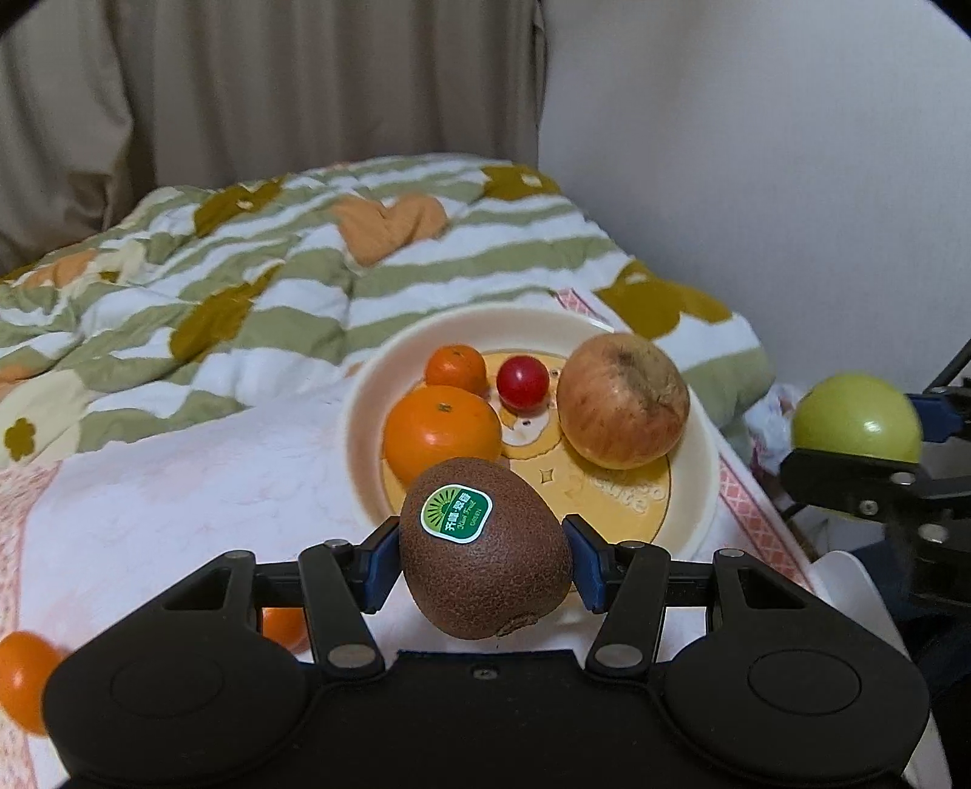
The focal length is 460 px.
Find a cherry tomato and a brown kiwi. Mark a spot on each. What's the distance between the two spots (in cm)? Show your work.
Cherry tomato: at (524, 379), depth ≈ 25.5 cm
Brown kiwi: at (490, 584), depth ≈ 11.9 cm
Gap in the image plane ≈ 7.2 cm
Depth gap = 25.5 − 11.9 = 13.6 cm
Distance = √(gap in the image plane² + depth gap²) = √(7.2² + 13.6²) = 15.4 cm
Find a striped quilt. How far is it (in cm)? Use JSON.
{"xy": [213, 305], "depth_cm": 57.6}
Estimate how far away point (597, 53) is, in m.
0.764
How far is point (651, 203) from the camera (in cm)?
84.1
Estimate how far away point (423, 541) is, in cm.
12.6
